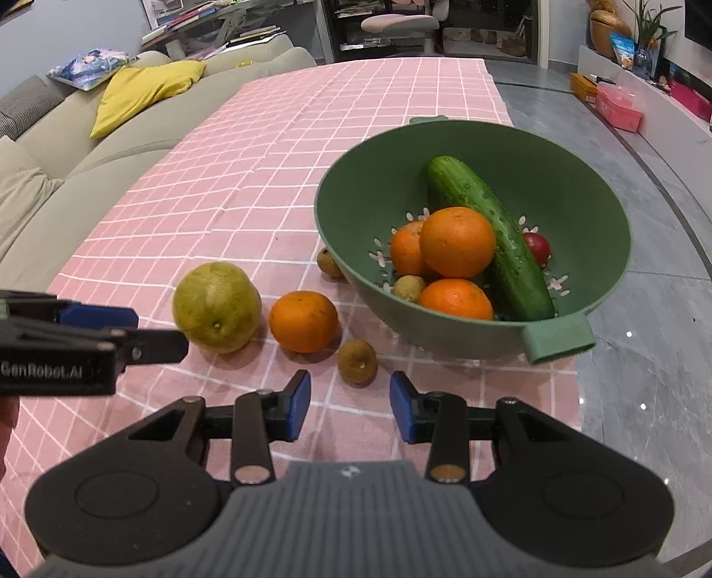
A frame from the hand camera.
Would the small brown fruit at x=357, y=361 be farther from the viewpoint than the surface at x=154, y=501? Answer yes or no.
Yes.
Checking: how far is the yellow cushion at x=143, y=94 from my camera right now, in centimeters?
The depth is 87.9 cm.
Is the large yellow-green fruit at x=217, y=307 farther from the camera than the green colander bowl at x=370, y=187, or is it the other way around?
The green colander bowl is the more distant one.
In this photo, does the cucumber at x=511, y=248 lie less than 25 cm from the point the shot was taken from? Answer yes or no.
Yes.
